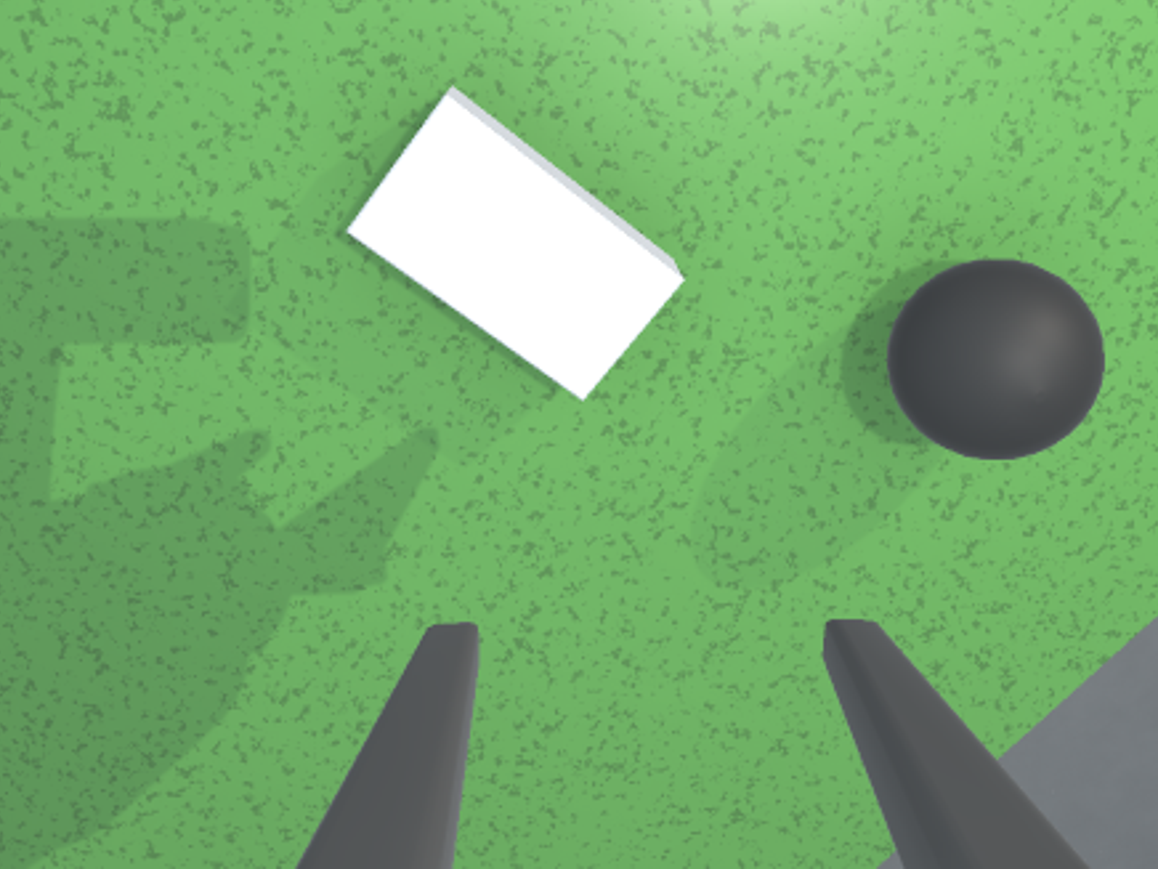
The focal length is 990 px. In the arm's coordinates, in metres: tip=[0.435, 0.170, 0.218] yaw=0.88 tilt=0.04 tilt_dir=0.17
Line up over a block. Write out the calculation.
Block: pixel (516, 245)
Where the gripper would land: (578, 244)
Error right in the picture: about -0.019 m
Error up in the picture: about 0.000 m
Picture right, in the arm's axes = (cos(yaw), sin(yaw)) = (cos(0.88), sin(0.88)) = (0.637, 0.771)
Picture up, in the arm's axes = (-sin(yaw), cos(yaw)) = (-0.771, 0.637)
Move = error right * picture right + error up * picture up = -0.019 * (0.637, 0.771) + 0.000 * (-0.771, 0.637) = (-0.012, -0.015) m
Goal = tip + move = (0.435, 0.170) + (-0.012, -0.015) = (0.423, 0.155) m
Distance to move = sqrt((-0.012)^2 + (-0.015)^2) = 0.019 m
Lined up before the move (within 0.02 m)? 0.019 < 0.02, so yes
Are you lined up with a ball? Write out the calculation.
Ball: pixel (997, 360)
Where the gripper would land: (578, 244)
Error right in the picture: about 0.124 m
Error up in the picture: about -0.030 m
Picture right, in the arm's axes = (cos(yaw), sin(yaw)) = (cos(0.88), sin(0.88)) = (0.637, 0.771)
Picture up, in the arm's axes = (-sin(yaw), cos(yaw)) = (-0.771, 0.637)
Move = error right * picture right + error up * picture up = 0.124 * (0.637, 0.771) + (-0.030) * (-0.771, 0.637) = (0.102, 0.076) m
Goal = tip + move = (0.435, 0.170) + (0.102, 0.076) = (0.537, 0.246) m
Distance to move = sqrt(0.102^2 + 0.076^2) = 0.127 m
Lined up (within 0.02 m)? 0.127 >= 0.02, so no
